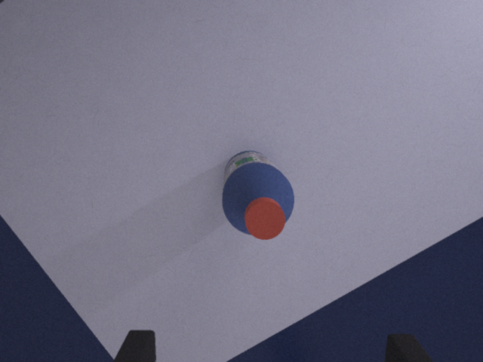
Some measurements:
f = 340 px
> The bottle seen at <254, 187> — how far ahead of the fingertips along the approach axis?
For the fingertips to be even with the bottle seen at <254, 187>, the arm must advance 17.1 cm.
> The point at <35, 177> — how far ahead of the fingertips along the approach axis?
For the fingertips to be even with the point at <35, 177>, the arm must advance 32.7 cm.
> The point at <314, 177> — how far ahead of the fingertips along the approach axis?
For the fingertips to be even with the point at <314, 177>, the arm must advance 34.3 cm.
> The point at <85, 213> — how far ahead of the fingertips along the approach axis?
For the fingertips to be even with the point at <85, 213>, the arm must advance 32.8 cm.
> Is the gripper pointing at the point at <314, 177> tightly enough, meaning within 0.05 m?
No
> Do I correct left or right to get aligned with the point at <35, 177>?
The lateral correction needed for the point at <35, 177> is to the left.
